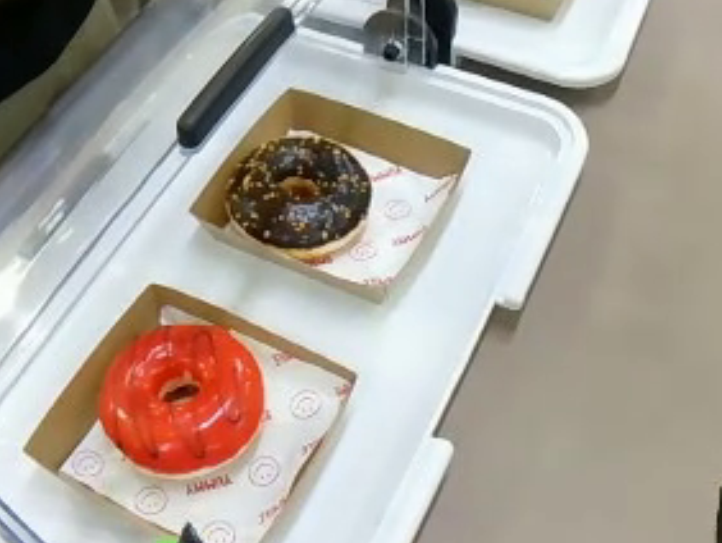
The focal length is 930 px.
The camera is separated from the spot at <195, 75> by 16 inches.
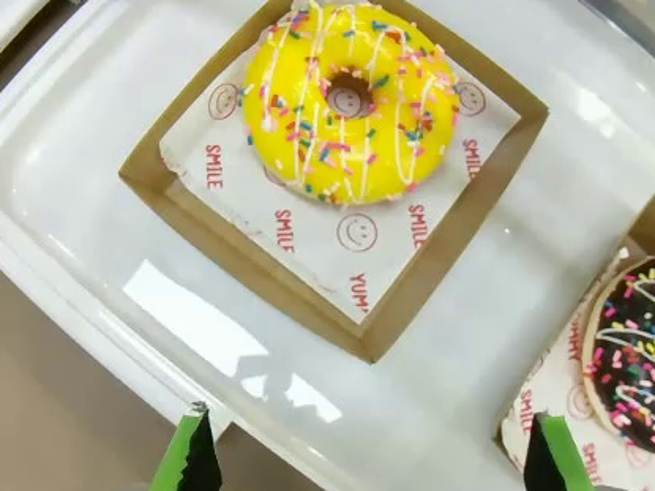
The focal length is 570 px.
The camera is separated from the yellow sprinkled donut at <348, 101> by 10 inches.
